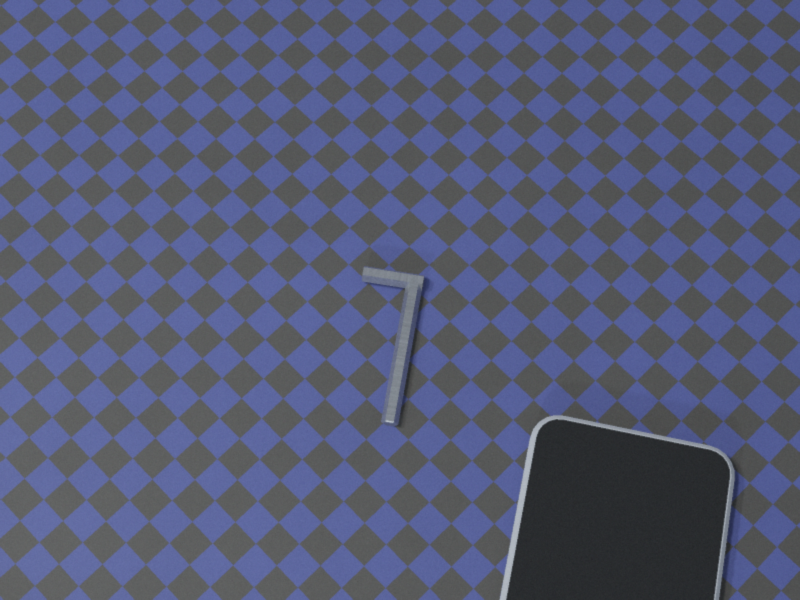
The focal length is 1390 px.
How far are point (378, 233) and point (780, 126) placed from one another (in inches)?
6.76

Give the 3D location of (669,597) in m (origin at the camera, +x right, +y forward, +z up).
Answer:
(0.095, 0.492, -0.105)

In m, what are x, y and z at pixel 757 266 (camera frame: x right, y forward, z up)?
(0.141, 0.548, 0.013)

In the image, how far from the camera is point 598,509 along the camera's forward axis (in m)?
0.504

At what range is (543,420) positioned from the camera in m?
0.517

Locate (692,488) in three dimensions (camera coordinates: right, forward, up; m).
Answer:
(0.107, 0.507, -0.069)

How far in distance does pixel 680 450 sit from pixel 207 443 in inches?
6.92

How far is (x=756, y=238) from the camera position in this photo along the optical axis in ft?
1.811

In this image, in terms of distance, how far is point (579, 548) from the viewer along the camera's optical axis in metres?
0.499

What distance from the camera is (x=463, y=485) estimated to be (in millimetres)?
515

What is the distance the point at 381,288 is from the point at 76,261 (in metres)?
0.121

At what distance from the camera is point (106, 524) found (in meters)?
0.510

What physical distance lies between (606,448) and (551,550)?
4.4cm

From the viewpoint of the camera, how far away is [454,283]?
545mm

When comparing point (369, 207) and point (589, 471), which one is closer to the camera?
point (589, 471)

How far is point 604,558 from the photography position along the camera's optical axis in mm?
497

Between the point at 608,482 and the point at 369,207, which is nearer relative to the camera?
the point at 608,482

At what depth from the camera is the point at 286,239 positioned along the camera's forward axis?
1.812ft

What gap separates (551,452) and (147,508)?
15.0 cm

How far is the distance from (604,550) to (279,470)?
12.3 cm
